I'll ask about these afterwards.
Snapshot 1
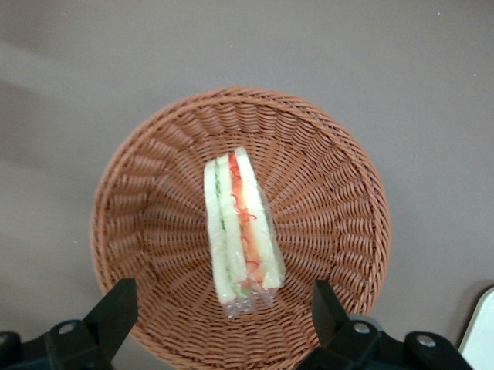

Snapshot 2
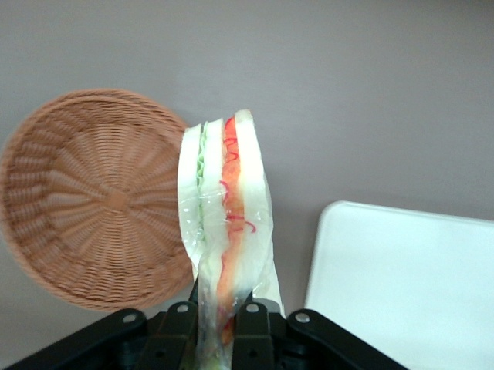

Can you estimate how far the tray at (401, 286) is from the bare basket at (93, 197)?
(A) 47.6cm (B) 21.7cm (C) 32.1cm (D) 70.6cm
A
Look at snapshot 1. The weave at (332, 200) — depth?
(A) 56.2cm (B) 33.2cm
B
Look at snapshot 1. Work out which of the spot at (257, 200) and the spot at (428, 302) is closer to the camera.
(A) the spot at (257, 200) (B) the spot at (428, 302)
A
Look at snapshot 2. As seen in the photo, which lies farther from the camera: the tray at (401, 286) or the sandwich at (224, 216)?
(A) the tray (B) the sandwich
A
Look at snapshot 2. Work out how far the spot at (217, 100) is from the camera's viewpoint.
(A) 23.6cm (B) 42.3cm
B
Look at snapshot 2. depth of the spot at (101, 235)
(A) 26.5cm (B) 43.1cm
B
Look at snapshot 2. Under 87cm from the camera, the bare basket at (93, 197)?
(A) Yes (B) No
A
